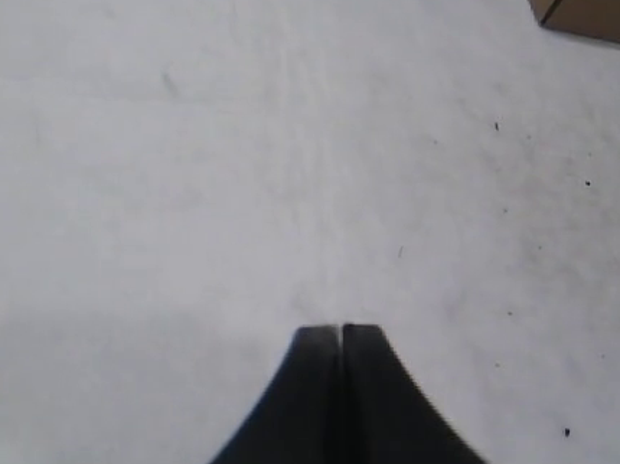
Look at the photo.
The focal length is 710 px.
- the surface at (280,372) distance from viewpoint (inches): 3.9
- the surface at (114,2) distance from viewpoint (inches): 12.0
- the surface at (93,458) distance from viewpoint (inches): 8.2
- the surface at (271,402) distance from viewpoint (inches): 3.6
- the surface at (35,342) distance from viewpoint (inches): 8.7
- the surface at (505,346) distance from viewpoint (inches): 10.8
